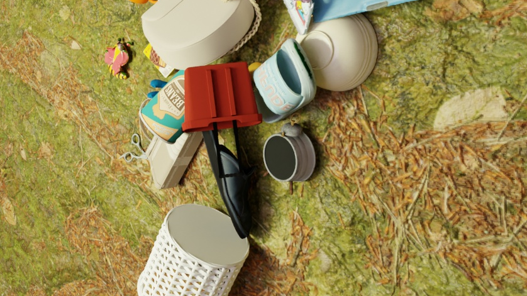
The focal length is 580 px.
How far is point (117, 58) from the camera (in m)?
1.430
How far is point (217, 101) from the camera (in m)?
0.985
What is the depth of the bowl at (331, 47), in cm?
99.9
